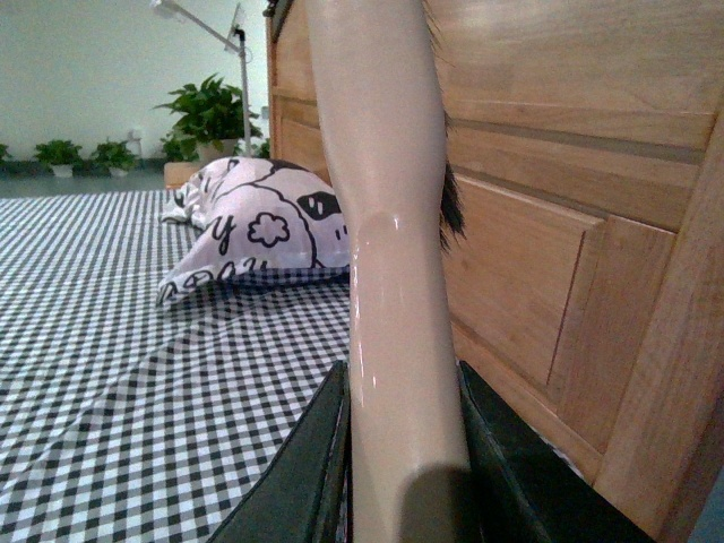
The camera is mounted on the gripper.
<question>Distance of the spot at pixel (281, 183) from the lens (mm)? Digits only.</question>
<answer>807</answer>
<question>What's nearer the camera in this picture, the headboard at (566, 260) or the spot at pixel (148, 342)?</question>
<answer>headboard at (566, 260)</answer>
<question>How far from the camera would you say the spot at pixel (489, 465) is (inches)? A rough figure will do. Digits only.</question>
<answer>3</answer>
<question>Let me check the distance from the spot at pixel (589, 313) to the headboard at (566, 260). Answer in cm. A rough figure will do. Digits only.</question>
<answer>6</answer>
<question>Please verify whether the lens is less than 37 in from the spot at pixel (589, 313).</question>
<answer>yes</answer>
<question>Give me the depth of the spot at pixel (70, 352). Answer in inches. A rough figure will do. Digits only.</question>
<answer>24</answer>
